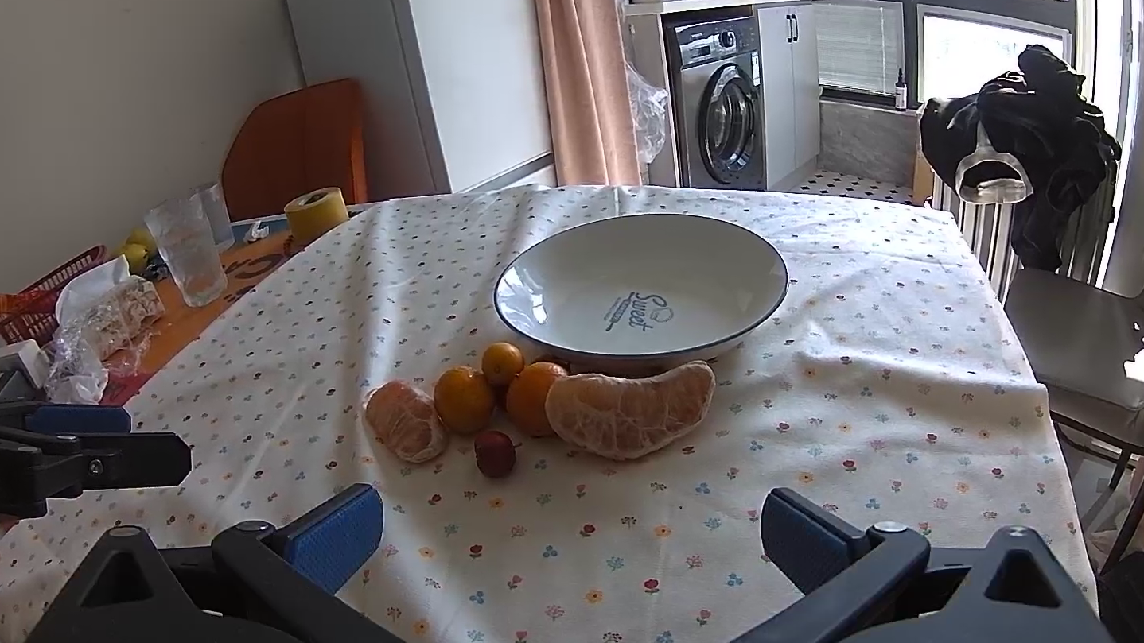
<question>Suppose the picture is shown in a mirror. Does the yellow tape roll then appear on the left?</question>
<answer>no</answer>
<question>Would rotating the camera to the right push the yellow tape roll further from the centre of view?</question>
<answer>yes</answer>
